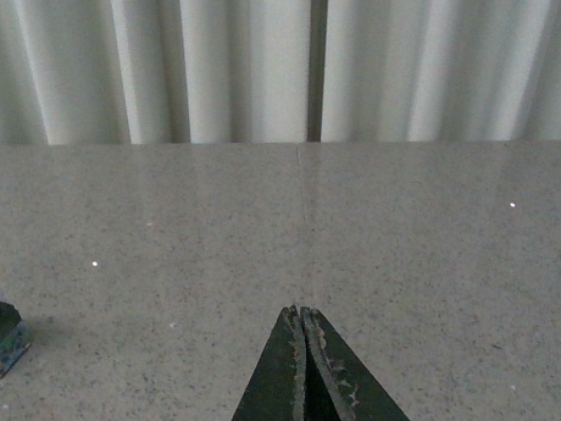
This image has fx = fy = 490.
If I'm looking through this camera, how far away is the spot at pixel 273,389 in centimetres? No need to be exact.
7
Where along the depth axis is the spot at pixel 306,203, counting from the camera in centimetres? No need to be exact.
53
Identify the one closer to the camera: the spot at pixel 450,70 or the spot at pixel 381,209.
spot at pixel 381,209
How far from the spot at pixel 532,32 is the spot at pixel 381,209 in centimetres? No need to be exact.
31
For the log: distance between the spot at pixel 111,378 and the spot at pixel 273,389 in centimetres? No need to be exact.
28
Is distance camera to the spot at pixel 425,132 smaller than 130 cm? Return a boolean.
True
